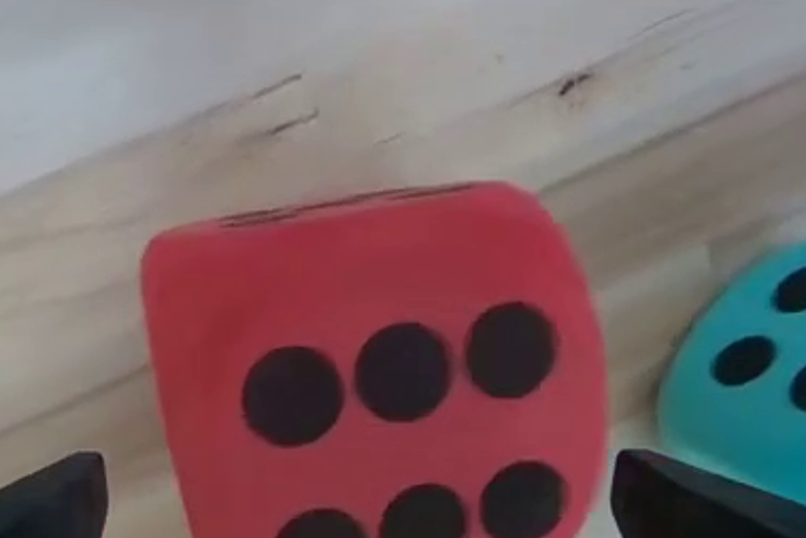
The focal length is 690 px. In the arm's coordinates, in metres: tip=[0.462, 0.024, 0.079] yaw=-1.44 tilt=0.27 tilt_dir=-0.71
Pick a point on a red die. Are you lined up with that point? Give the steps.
Red die: at (371, 407)
Spot straight below the gripper: (360, 471)
Gap right in the picture ≈ 0.001 m
Gap up in the picture ≈ 0.011 m
Picture right, in the arm's axes = (cos(yaw), sin(yaw)) = (cos(-1.44), sin(-1.44)) = (0.130, -0.991)
Picture up, in the arm's axes = (-sin(yaw), cos(yaw)) = (0.991, 0.130)
Move = gap right × picture right + gap up × picture up = 0.001 × (0.130, -0.991) + 0.011 × (0.991, 0.130) = (0.011, 0.000) m
Target = tip + move = (0.462, 0.024) + (0.011, 0.000) = (0.473, 0.024) m
Distance to move = √(0.011² + 0.000²) = 0.011 m
Lined up (within 0.02 m)? 0.011 < 0.02, so yes
